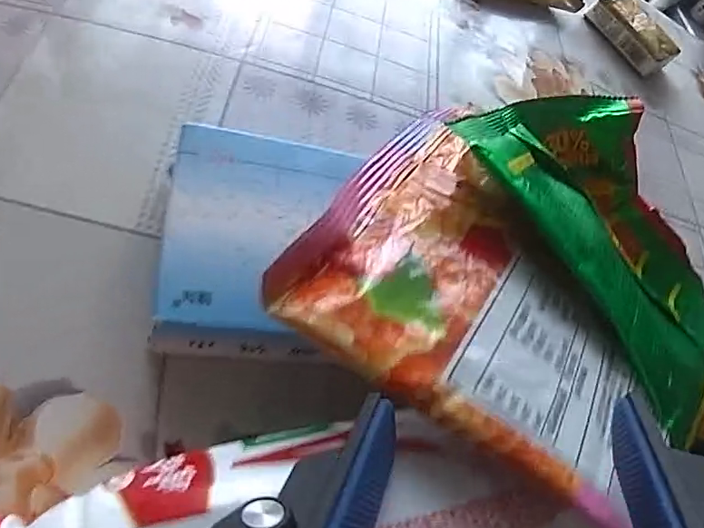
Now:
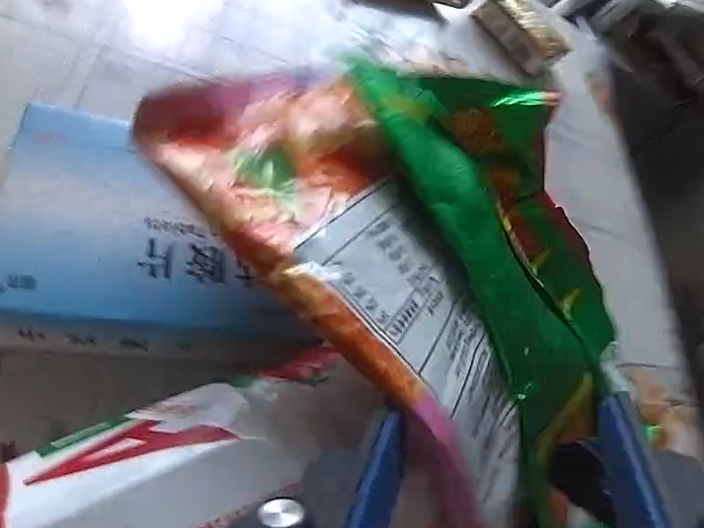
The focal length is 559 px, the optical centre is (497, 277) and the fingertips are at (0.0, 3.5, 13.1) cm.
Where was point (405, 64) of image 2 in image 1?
[529, 72]
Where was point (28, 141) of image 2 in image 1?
[193, 162]
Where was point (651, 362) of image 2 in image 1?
out of view
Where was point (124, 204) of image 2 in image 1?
[297, 220]
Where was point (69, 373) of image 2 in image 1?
[235, 378]
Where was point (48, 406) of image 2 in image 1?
[215, 409]
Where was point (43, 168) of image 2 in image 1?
[212, 189]
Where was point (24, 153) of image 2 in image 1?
[189, 174]
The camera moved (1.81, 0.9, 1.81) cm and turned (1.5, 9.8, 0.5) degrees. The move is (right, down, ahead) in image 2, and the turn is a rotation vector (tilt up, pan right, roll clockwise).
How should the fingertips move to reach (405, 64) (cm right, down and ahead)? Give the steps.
Same point in image 1: (529, 72)
Lens distortion: too large to triangulate
Depth by eye ≈ 33.3 cm
Right of the camera ≈ -5.8 cm
Down from the camera ≈ -13.5 cm
From the fingertips = (right, down, depth) - fingertips = (-5.8, -13.5, 33.3) - (0.0, 3.5, 13.1) = (-5.8, -17.0, 20.2) cm
Between the fingers? no
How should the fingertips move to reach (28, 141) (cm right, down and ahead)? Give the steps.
Same point in image 1: (193, 162)
Lens distortion: too large to triangulate
Depth by eye ≈ 12.6 cm
Right of the camera ≈ -14.8 cm
Down from the camera ≈ -4.3 cm
From the fingertips = (right, down, depth) - fingertips = (-14.8, -4.3, 12.6) - (0.0, 3.5, 13.1) = (-14.8, -7.8, -0.5) cm
Between the fingers? no
